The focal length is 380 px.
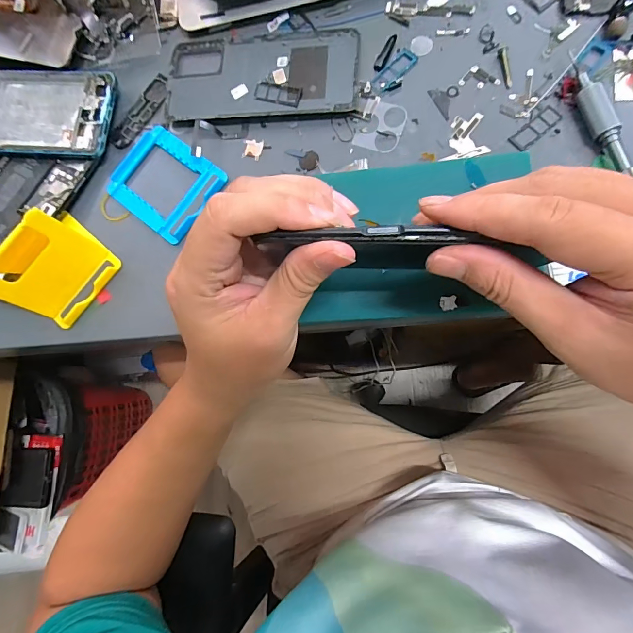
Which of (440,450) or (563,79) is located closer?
(563,79)

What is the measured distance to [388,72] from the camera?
291 millimetres

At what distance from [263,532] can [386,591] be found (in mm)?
232

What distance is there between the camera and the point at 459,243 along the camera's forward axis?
0.173m

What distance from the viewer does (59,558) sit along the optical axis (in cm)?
28.6

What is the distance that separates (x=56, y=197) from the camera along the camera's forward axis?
0.308 metres

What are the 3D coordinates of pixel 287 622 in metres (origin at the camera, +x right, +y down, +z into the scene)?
(-0.021, 0.215, 0.264)

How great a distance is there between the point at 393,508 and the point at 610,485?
0.791ft

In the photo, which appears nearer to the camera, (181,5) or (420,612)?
(420,612)

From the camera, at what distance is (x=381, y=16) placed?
29.8 cm

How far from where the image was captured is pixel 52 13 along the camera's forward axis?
324 millimetres

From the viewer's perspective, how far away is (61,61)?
31.9 centimetres

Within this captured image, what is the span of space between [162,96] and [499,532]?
1.544ft

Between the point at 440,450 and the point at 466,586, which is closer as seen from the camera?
the point at 466,586

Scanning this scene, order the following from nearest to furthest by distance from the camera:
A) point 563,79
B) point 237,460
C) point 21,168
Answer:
point 563,79 < point 21,168 < point 237,460

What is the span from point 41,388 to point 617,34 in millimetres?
967

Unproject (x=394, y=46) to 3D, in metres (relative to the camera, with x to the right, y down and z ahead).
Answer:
(0.061, -0.210, 0.293)

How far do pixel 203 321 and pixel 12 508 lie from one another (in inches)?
28.88

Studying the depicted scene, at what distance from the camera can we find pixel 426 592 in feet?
0.939

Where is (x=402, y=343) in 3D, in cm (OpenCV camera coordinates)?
(21.2, 6.7, 92.3)

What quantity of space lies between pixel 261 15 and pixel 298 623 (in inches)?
18.50

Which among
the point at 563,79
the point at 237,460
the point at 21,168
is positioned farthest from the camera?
the point at 237,460

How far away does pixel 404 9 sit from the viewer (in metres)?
0.296
